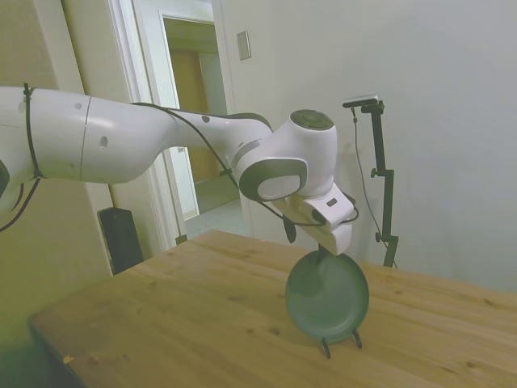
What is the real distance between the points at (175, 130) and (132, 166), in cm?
12.2
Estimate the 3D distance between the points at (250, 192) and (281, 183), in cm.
5.0
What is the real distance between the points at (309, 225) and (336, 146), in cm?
18.1
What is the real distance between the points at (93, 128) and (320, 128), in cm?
30.3
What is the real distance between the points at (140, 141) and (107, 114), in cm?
4.7
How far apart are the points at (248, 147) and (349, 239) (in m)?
0.257
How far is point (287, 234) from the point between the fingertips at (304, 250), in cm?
5.3
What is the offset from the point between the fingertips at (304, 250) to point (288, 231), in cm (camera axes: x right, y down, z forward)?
-3.7, -4.5, -0.5
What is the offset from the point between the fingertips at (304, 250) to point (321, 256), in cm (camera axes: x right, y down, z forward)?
2.6, 0.0, -6.7
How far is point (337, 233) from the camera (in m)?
0.559
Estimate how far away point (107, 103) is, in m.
0.392
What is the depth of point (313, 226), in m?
0.613
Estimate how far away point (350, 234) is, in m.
0.581
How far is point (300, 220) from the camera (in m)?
0.644
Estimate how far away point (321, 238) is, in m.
0.612
